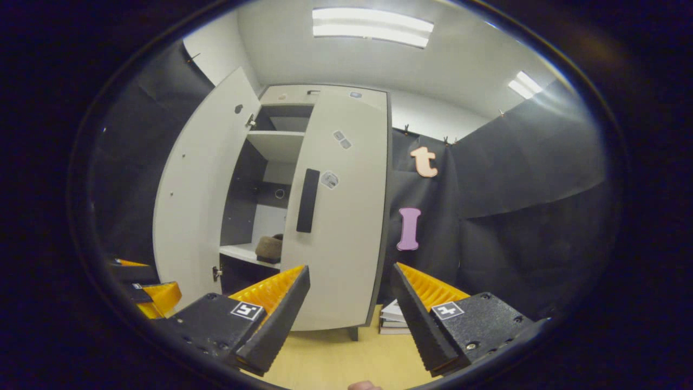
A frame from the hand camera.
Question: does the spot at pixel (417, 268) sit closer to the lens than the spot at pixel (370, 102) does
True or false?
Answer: False.

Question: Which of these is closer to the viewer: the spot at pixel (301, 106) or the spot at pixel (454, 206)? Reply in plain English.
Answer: Looking at the spot at pixel (301, 106) and the spot at pixel (454, 206), what sits nearer the lens is the spot at pixel (301, 106).

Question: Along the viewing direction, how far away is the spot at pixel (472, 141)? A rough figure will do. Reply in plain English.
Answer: The depth at the spot at pixel (472, 141) is 0.94 m.

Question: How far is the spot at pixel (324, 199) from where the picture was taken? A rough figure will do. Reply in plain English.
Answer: Seen from the camera, the spot at pixel (324, 199) lies at a depth of 0.43 m.

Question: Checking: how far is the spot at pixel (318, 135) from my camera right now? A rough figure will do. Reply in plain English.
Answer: Looking through the camera, the spot at pixel (318, 135) is about 0.46 m away.

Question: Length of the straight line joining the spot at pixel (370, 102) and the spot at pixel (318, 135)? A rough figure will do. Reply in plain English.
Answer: The Euclidean distance from the spot at pixel (370, 102) to the spot at pixel (318, 135) measures 0.29 m.

